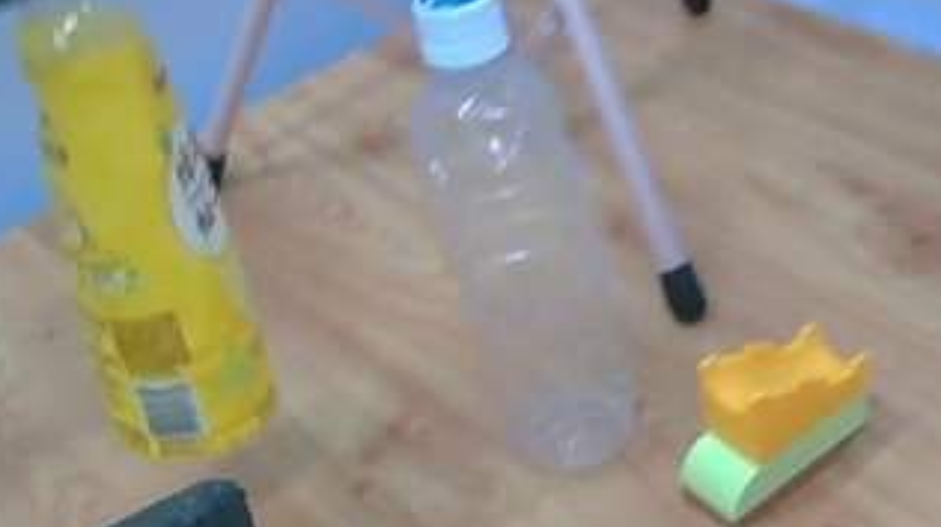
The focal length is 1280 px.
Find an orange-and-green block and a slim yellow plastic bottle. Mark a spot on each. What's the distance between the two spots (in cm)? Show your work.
Orange-and-green block: at (781, 391), depth ≈ 49.8 cm
Slim yellow plastic bottle: at (141, 218), depth ≈ 44.4 cm
Offset across the image ≈ 23.6 cm
Depth offset = 49.8 - 44.4 = 5.4 cm
Straight-line distance = √(offset across the image² + depth offset²) = √(23.6² + 5.4²) = 24.2 cm
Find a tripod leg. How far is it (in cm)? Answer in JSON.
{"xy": [686, 296], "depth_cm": 61.4}
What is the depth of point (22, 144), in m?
0.765
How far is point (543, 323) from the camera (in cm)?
50.8
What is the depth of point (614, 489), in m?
0.549
